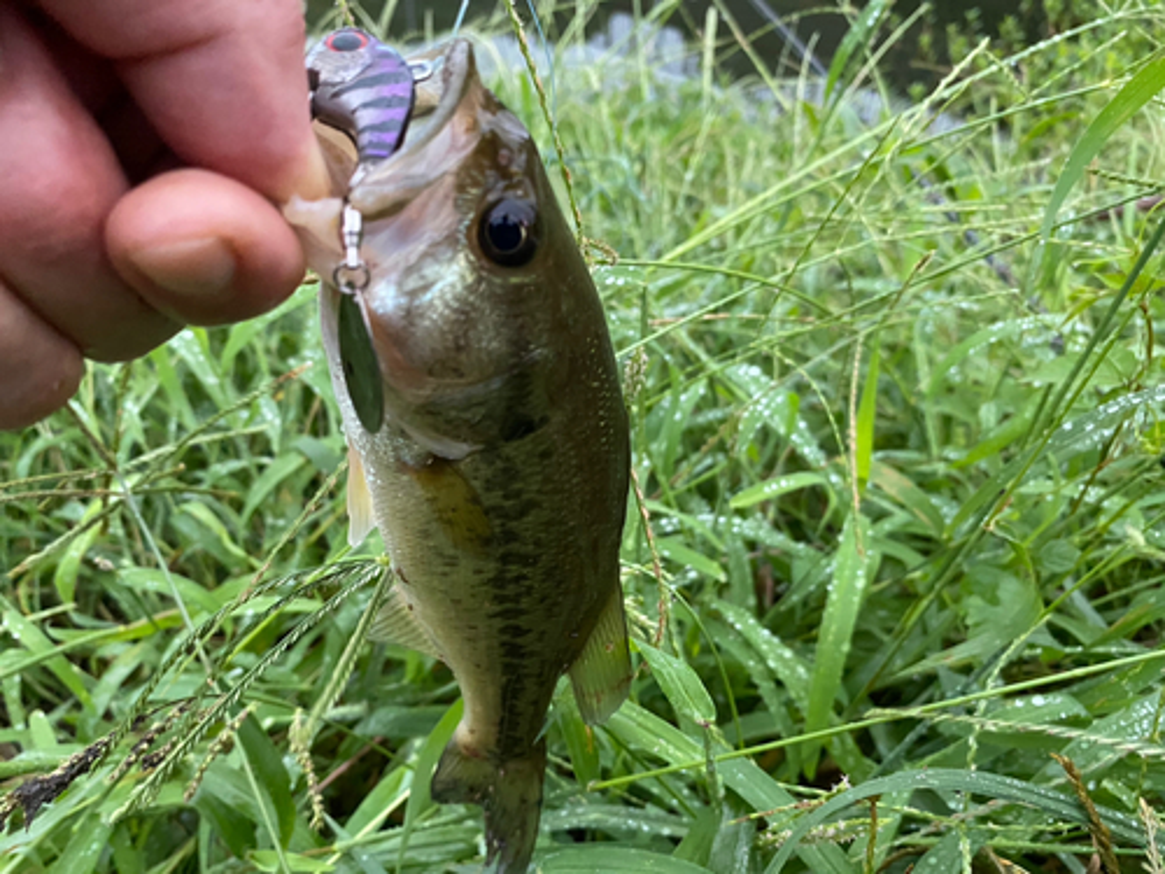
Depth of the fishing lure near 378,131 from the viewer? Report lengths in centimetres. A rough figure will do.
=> 15 centimetres
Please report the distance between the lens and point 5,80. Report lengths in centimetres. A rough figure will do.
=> 14 centimetres
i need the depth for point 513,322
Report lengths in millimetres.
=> 165 millimetres
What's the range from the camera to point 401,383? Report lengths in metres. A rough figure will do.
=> 0.17 metres
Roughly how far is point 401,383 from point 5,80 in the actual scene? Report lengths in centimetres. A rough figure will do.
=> 7 centimetres
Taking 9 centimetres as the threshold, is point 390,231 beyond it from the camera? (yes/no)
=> yes
